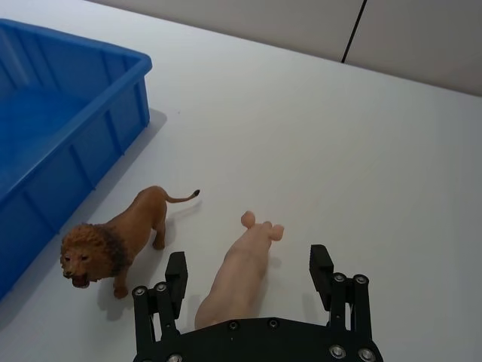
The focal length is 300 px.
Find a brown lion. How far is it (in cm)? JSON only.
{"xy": [98, 252], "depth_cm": 15.8}
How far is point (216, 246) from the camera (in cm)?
23.9
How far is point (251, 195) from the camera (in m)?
0.275
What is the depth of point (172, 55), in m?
0.427
